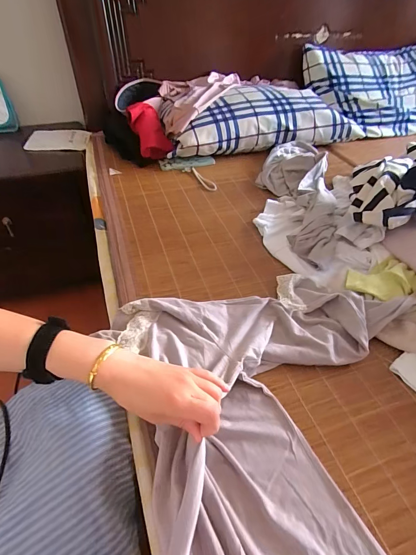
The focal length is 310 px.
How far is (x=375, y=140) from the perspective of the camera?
43.78 inches

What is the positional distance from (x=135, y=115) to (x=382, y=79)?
3.108 feet

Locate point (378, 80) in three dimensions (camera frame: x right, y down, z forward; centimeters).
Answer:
(64.1, -73.8, 116.5)

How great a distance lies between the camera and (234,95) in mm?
962

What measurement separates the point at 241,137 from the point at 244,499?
2.835ft

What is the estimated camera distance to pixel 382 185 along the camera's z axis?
0.597 m

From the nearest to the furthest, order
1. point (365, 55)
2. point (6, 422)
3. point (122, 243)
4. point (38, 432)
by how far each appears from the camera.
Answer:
point (38, 432)
point (6, 422)
point (122, 243)
point (365, 55)

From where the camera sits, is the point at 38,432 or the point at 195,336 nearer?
the point at 38,432

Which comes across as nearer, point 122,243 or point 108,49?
point 122,243

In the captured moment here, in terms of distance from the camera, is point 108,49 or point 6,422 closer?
point 6,422

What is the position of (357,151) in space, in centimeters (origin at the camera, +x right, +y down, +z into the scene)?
(52.8, -44.4, 109.5)

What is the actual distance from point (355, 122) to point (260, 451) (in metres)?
1.109

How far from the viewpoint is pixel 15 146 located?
1065 millimetres

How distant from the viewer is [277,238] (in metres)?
0.667

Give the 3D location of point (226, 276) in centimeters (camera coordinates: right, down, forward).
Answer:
(3.5, -0.2, 59.2)

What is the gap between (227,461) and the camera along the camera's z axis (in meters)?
0.359

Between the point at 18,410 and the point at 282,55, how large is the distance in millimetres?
1490

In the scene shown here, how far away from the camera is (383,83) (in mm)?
1166

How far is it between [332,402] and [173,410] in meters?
0.235

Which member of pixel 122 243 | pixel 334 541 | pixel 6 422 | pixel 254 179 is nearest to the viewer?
pixel 334 541

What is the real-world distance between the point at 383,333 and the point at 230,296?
252mm

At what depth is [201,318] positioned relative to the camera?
0.493 m

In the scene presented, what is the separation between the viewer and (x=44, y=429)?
0.384 m
